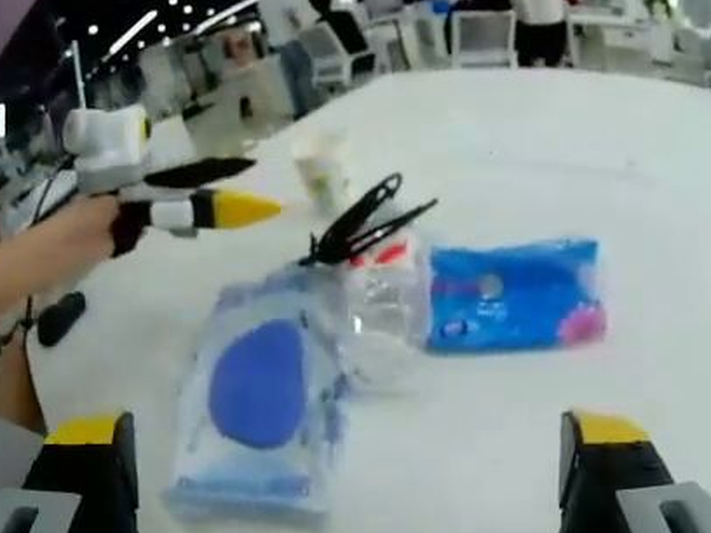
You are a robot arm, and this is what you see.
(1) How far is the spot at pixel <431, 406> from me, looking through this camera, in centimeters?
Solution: 21.4 centimeters
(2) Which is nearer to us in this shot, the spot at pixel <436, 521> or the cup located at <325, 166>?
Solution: the spot at pixel <436, 521>
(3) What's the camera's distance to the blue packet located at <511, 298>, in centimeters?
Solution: 24.6 centimeters
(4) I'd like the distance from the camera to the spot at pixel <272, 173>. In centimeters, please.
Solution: 59.7 centimeters
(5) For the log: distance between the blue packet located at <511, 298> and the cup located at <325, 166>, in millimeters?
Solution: 239 millimeters
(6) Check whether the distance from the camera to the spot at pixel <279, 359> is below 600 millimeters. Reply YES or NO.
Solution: YES
